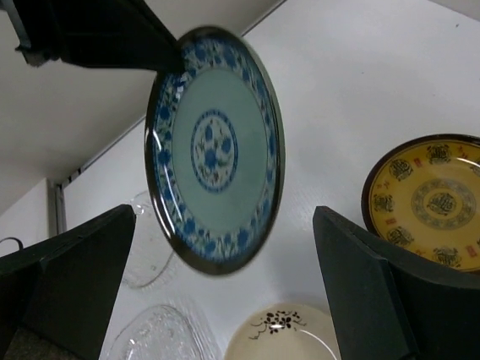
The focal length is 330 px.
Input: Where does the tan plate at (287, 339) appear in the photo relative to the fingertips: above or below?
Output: below
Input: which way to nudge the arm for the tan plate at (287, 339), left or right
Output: right
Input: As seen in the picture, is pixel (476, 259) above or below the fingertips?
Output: below
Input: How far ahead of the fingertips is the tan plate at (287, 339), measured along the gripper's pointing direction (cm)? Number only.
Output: 0.5
